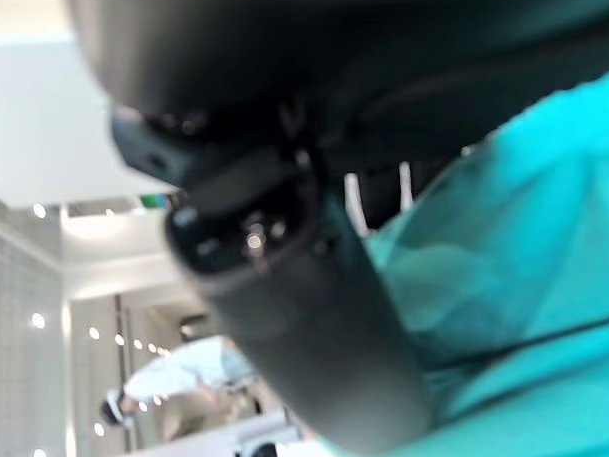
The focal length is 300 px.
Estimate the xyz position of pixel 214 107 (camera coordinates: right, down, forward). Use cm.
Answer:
(-1.6, -2.2, 5.4)

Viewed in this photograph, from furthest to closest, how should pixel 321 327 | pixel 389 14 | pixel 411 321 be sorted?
pixel 411 321
pixel 321 327
pixel 389 14

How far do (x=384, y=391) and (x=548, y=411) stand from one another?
0.145ft

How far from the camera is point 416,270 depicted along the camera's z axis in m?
0.096

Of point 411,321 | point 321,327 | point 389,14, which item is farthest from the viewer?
point 411,321

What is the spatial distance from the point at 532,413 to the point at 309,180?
8.6 centimetres

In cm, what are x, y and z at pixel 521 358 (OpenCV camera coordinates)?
(6.0, 3.6, 8.3)

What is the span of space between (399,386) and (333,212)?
51 millimetres

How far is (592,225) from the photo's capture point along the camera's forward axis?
0.090m

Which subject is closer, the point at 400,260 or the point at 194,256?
the point at 194,256

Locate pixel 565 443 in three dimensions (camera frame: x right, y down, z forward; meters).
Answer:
(0.067, 0.055, 0.076)

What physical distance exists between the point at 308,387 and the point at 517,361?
58 millimetres

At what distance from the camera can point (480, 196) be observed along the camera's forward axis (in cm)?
10.0

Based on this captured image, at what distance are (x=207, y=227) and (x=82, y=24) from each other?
0.038 metres

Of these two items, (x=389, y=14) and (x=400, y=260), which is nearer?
(x=389, y=14)

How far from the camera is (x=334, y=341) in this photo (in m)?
0.069

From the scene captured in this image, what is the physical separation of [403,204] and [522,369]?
0.225 feet

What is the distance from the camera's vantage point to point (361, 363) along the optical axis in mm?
73

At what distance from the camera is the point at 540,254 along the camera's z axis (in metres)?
0.093

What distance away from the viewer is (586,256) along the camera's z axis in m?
0.089

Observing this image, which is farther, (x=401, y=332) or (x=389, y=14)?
(x=401, y=332)

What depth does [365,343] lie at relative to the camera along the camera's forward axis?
0.234ft

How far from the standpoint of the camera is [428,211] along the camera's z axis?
4.01 inches
